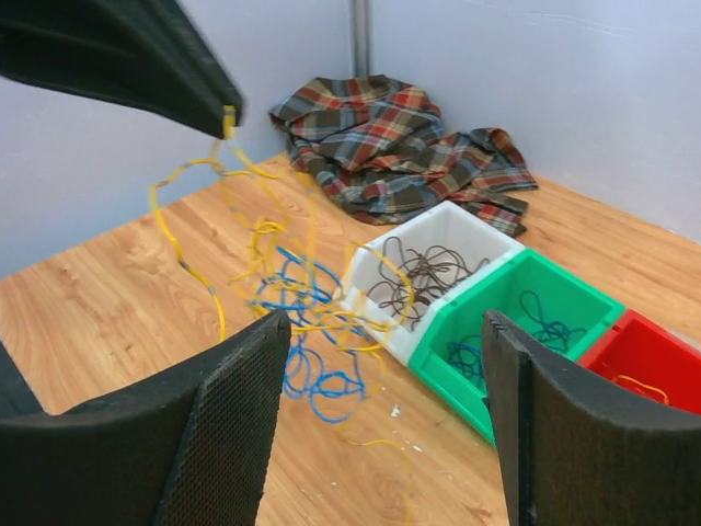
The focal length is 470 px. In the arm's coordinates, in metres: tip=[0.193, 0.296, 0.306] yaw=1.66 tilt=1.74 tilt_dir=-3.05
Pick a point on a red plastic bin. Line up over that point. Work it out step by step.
Red plastic bin: at (636, 355)
Where the gripper would land: below the picture
Error right in the picture ~ 0.236 m
Error up in the picture ~ 0.190 m
Picture right, in the arm's axes = (cos(yaw), sin(yaw)) = (cos(1.66), sin(1.66)) = (-0.089, 0.996)
Picture up, in the arm's axes = (-sin(yaw), cos(yaw)) = (-0.996, -0.089)
Move = error right * picture right + error up * picture up = 0.236 * (-0.089, 0.996) + 0.190 * (-0.996, -0.089) = (-0.210, 0.218) m
New position = tip + move = (0.193, 0.296) + (-0.210, 0.218) = (-0.017, 0.514) m
Length of the move = sqrt((-0.210)**2 + 0.218**2) = 0.303 m
Lined up already (within 0.02 m)? 0.303 >= 0.02, so no
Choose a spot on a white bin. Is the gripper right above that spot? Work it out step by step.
White bin: at (446, 225)
Where the gripper would land: below the picture
Error right in the picture ~ 0.060 m
Error up in the picture ~ 0.369 m
Picture right, in the arm's axes = (cos(yaw), sin(yaw)) = (cos(1.66), sin(1.66)) = (-0.089, 0.996)
Picture up, in the arm's axes = (-sin(yaw), cos(yaw)) = (-0.996, -0.089)
Move = error right * picture right + error up * picture up = 0.060 * (-0.089, 0.996) + 0.369 * (-0.996, -0.089) = (-0.373, 0.027) m
New position = tip + move = (0.193, 0.296) + (-0.373, 0.027) = (-0.180, 0.323) m
Length of the move = sqrt((-0.373)**2 + 0.027**2) = 0.374 m
Lined up (within 0.02 m)? 0.374 >= 0.02, so no
